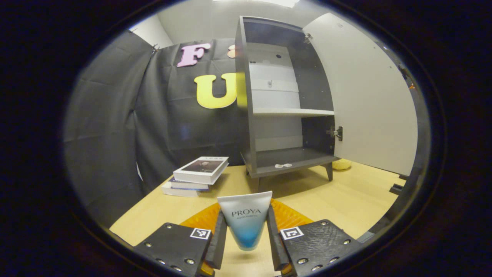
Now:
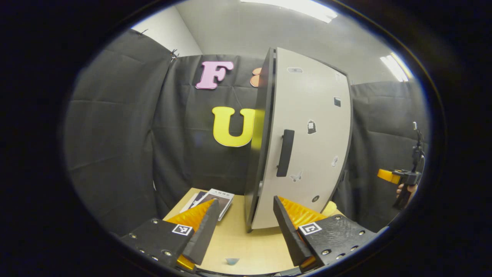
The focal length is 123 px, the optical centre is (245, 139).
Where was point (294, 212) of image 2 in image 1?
on the gripper
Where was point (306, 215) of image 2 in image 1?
on the gripper
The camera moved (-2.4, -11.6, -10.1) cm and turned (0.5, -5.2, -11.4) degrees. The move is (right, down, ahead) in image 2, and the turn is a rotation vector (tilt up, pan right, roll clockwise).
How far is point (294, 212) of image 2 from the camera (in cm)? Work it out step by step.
Same point in image 1: it moves with the camera, so can't triangulate
Depth ≈ 10.5 cm
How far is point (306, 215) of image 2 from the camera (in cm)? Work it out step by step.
Same point in image 1: it moves with the camera, so can't triangulate
Depth ≈ 9.5 cm
